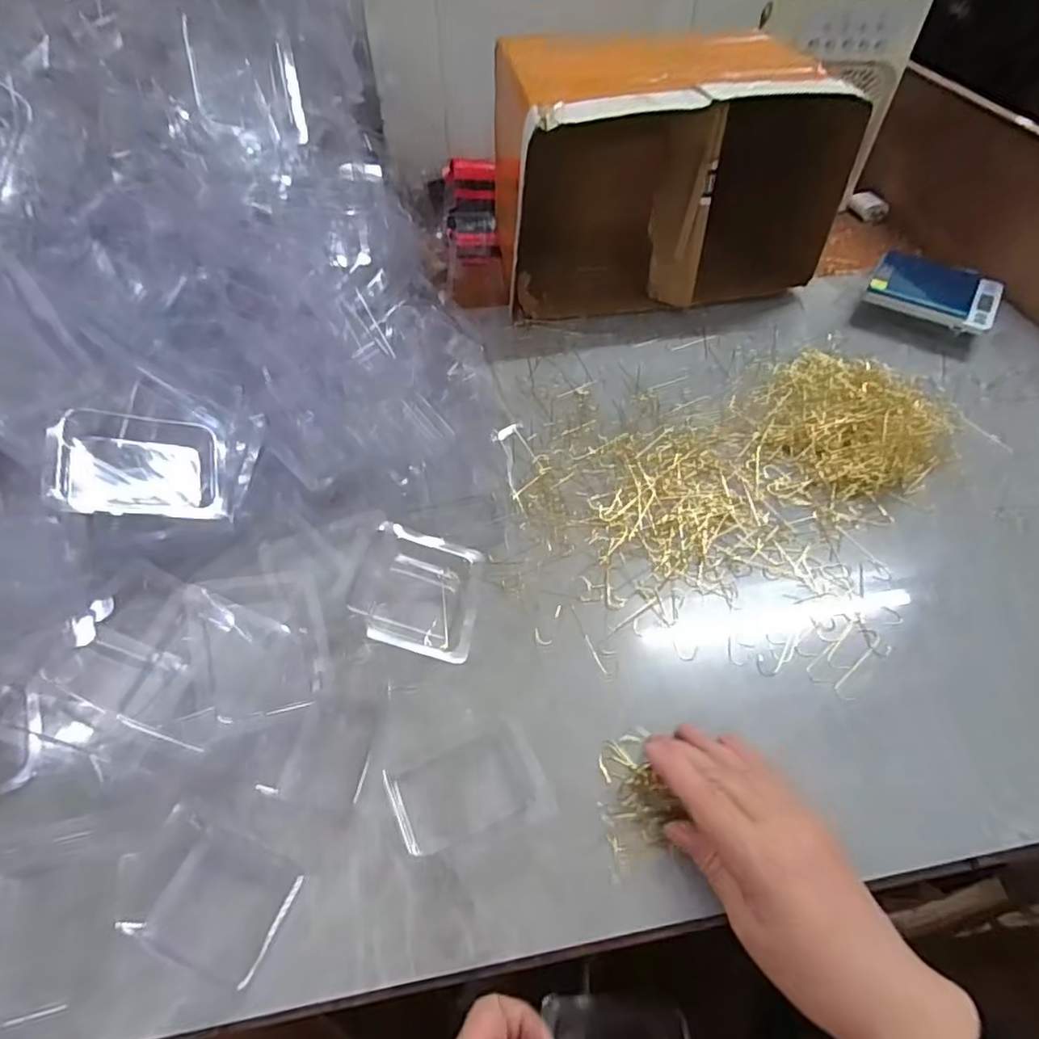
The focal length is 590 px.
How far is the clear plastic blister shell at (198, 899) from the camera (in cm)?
31.2
